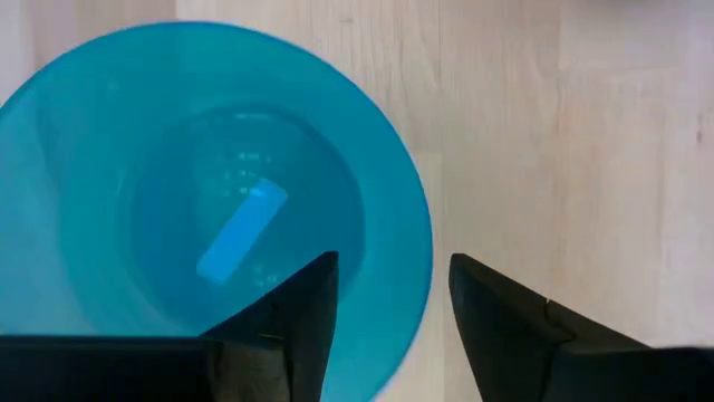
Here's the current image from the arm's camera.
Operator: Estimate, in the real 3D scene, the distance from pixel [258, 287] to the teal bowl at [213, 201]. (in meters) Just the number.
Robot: 0.037
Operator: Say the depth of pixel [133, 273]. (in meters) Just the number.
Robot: 0.137
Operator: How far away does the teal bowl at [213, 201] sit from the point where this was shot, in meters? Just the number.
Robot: 0.136
